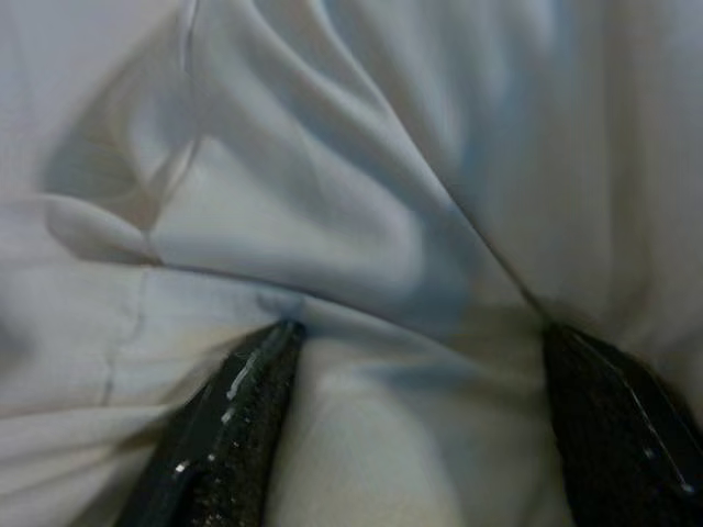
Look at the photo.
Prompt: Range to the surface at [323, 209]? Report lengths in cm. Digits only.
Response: 10.6

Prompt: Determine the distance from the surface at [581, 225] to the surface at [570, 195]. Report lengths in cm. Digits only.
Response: 0.7

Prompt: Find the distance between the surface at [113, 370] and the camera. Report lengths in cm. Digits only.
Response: 9.4

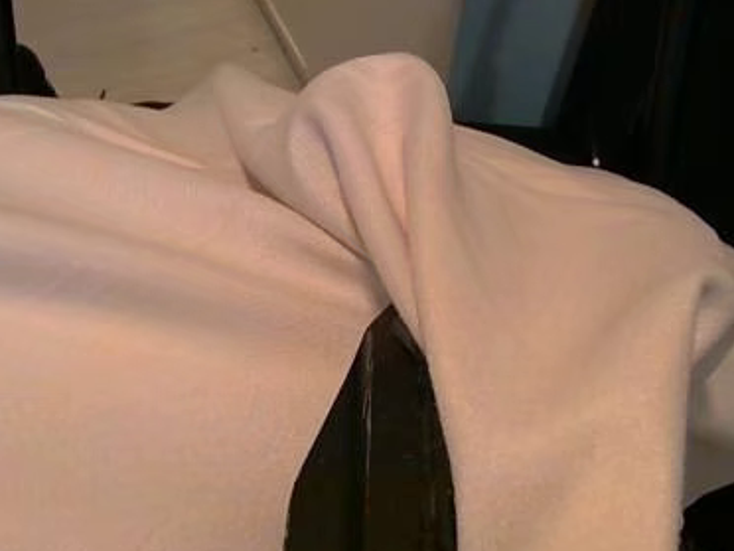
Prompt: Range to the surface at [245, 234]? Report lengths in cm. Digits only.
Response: 12.5

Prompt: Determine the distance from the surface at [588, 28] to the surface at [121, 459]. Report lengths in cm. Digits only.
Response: 81.0

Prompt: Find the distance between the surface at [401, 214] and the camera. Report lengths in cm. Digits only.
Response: 10.4

